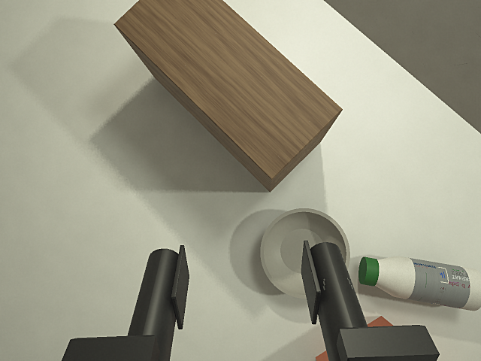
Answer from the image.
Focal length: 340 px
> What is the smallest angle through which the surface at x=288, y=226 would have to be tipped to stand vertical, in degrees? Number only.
54
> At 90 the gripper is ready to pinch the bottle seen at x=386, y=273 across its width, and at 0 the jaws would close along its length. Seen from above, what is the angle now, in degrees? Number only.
12
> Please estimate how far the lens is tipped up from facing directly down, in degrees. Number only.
8
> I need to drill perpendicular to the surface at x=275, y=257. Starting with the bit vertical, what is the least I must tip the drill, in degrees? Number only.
34
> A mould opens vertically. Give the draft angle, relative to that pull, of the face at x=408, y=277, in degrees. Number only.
84
